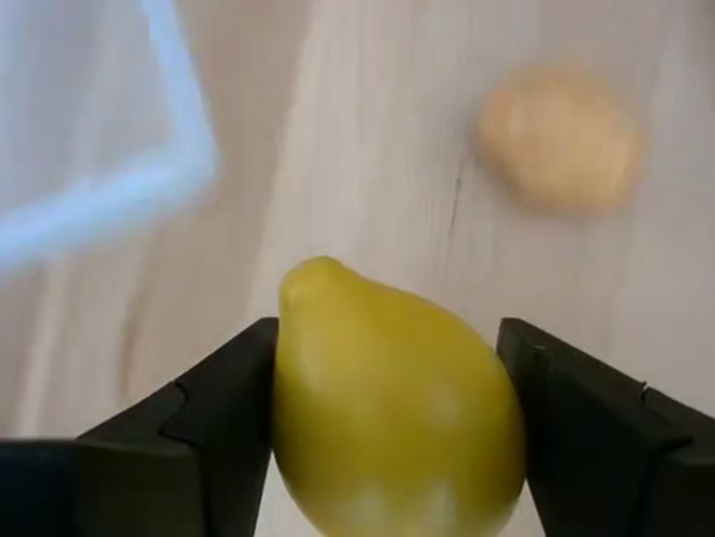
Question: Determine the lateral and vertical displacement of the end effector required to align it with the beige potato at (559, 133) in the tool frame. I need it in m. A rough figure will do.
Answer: right by 0.07 m, then up by 0.04 m

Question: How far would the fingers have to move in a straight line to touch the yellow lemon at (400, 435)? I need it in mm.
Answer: approximately 39 mm

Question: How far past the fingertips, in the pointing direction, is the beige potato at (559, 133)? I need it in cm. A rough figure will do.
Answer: approximately 8 cm

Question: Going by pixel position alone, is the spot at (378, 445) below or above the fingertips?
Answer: below

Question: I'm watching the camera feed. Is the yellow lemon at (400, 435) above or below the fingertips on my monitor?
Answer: below

